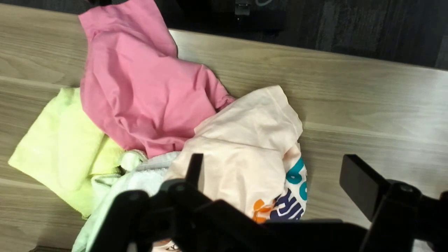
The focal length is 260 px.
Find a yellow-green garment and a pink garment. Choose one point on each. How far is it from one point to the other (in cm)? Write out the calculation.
Yellow-green garment: pixel (65, 152), depth ≈ 37.1 cm
Pink garment: pixel (151, 93), depth ≈ 36.2 cm
Gap across the image ≈ 15.3 cm
Depth gap = 37.1 - 36.2 = 0.9 cm
Distance = √(gap across the image² + depth gap²) = √(15.3² + 0.9²) = 15.3 cm
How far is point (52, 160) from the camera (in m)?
0.412
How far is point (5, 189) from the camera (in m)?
0.431
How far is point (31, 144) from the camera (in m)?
0.405
